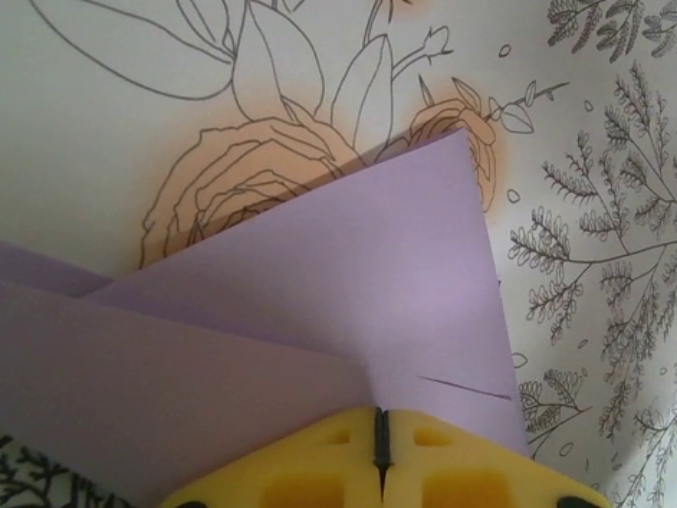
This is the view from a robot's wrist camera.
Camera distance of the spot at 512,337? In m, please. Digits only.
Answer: 0.122
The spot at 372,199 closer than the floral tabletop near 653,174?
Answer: yes
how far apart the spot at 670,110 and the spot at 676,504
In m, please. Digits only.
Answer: 0.141
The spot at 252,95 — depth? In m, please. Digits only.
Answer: 0.078
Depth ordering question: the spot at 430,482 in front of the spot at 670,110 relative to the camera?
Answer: yes
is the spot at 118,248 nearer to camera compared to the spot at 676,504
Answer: yes
